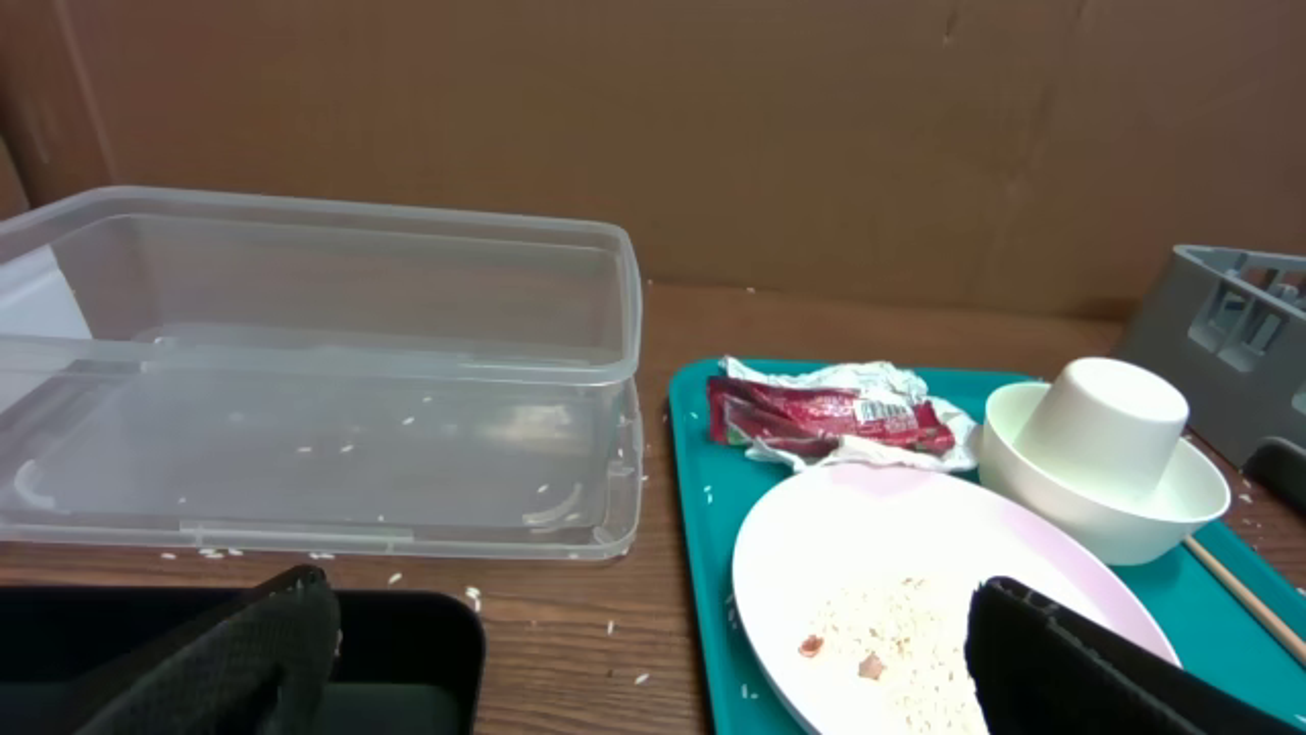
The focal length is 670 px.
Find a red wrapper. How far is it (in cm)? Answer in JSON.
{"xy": [796, 419], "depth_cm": 37.8}
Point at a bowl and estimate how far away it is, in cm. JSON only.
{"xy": [1127, 531], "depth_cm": 31.8}
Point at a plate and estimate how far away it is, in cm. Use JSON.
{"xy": [854, 523], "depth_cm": 33.8}
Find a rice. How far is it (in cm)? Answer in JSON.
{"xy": [886, 642], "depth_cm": 28.2}
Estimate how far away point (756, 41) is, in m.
0.517
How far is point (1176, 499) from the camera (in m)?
0.335
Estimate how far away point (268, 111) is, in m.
0.545
